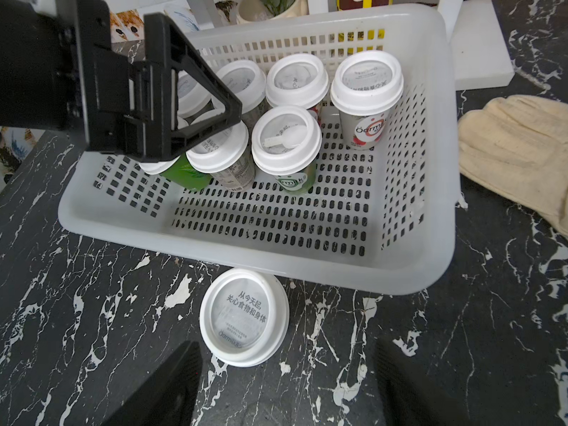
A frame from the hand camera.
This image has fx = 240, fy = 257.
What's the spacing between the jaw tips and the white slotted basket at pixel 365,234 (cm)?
18.7 centimetres
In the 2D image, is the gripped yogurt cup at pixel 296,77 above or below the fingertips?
Above
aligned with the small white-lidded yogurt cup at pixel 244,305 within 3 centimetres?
No
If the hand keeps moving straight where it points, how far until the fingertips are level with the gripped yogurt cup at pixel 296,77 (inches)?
9.6 inches
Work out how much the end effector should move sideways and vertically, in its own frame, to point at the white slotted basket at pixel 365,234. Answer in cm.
Right: 8.3 centimetres and down: 4.5 centimetres
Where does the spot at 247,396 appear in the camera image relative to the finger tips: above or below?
Below
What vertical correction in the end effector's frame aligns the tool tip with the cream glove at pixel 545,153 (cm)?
Up: 3.2 centimetres
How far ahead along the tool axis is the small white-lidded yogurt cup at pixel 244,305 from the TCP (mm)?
82 millimetres
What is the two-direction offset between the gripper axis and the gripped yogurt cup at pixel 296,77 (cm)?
Right: 0.8 centimetres and up: 9.8 centimetres
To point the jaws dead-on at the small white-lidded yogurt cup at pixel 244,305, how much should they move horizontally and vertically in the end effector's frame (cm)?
Left: 3.6 centimetres and down: 6.1 centimetres
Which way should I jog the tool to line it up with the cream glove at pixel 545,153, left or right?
Right
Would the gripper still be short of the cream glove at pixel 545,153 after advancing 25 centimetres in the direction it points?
No
